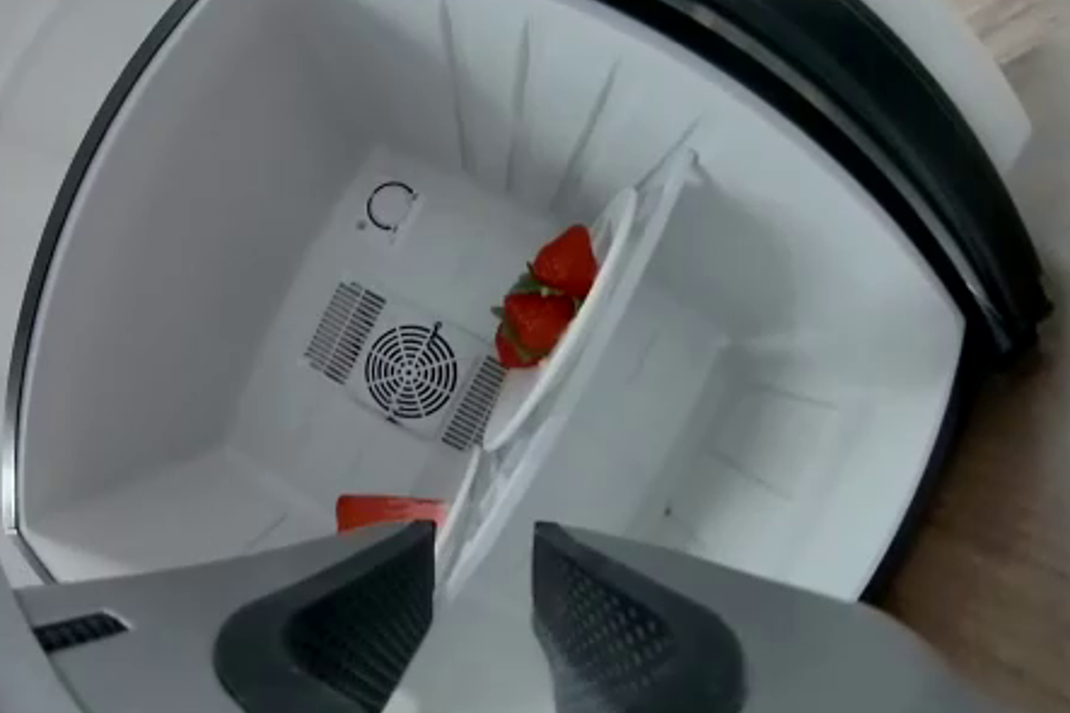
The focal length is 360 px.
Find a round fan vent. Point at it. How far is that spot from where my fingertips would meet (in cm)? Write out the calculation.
Where the fingertips would meet: at (465, 518), depth ≈ 10.7 cm
Round fan vent: at (411, 368), depth ≈ 31.6 cm
Ahead = object depth - fingertip depth = 31.6 - 10.7 = 20.9 cm
Right of the fingertips ≈ -6.0 cm
Down from the fingertips ≈ -3.4 cm
Distance = sqrt(ahead^2 + right^2 + down^2) = sqrt(20.9^2 + (-6.0)^2 + (-3.4)^2) = 22.0 cm
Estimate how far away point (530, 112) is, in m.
0.18
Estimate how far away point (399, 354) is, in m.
0.32
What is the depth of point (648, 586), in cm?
6.6
